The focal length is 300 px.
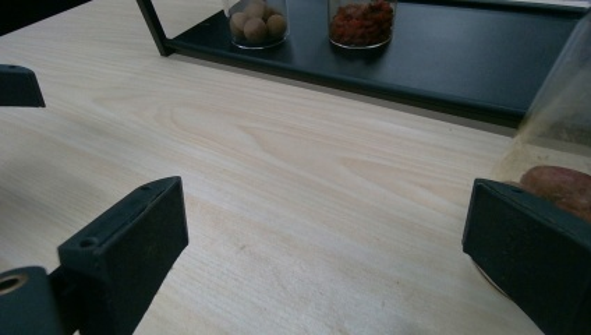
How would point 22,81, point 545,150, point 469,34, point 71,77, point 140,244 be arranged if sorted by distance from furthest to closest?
1. point 71,77
2. point 469,34
3. point 22,81
4. point 545,150
5. point 140,244

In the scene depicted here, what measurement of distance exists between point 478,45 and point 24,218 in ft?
1.25

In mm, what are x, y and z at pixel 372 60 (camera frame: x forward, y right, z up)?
(276, 71, 97)

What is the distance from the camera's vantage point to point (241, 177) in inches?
7.84

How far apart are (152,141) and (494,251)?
227 millimetres

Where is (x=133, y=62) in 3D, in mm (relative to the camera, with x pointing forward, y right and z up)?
(331, -178, 116)

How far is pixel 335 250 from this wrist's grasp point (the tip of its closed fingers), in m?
0.06

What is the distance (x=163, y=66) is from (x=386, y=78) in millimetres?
227

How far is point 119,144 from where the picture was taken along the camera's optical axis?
23.4 cm

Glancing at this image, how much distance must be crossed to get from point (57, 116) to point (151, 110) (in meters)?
0.09

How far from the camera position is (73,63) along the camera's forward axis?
0.34 m

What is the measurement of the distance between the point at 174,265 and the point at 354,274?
0.305 feet

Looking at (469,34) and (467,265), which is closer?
(467,265)

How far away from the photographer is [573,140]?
0.09 meters

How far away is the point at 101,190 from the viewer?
0.663 ft

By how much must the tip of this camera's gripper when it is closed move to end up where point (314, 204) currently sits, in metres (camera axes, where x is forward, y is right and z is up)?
(0.067, 0.002, -0.015)

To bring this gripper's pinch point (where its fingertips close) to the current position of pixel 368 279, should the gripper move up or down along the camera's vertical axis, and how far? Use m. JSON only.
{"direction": "down", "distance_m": 0.048}

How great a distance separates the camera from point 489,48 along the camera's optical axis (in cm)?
27.3

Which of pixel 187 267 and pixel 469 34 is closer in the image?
pixel 187 267

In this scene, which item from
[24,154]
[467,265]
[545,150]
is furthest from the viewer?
[24,154]

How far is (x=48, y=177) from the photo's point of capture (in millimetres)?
214

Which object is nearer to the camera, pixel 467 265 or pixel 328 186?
pixel 467 265

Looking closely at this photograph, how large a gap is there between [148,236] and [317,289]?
0.10 meters

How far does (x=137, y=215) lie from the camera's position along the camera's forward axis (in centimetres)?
6.1

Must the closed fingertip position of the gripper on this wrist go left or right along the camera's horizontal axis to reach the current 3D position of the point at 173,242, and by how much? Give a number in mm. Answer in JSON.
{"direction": "left", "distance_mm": 39}

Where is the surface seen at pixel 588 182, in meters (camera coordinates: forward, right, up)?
(0.089, 0.087, -0.004)

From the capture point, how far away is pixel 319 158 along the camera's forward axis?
205 mm
